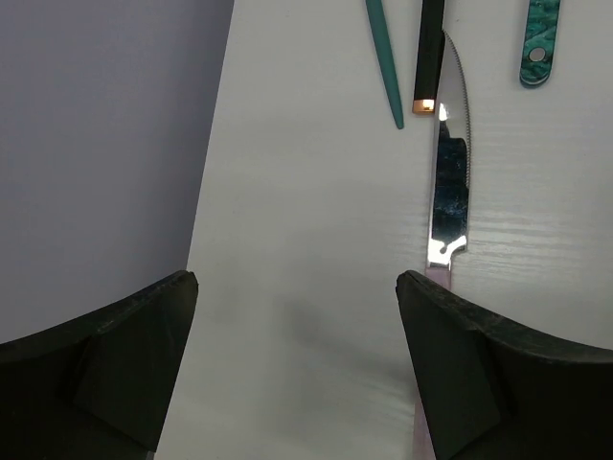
[request] If the green marbled handle switched sides relative to the gripper, would it end up on the camera's right?
[reply] No.
[request] Is the green marbled handle more or less of a hazard to an arm working on the left side of the view than to one on the right?
[reply] Less.
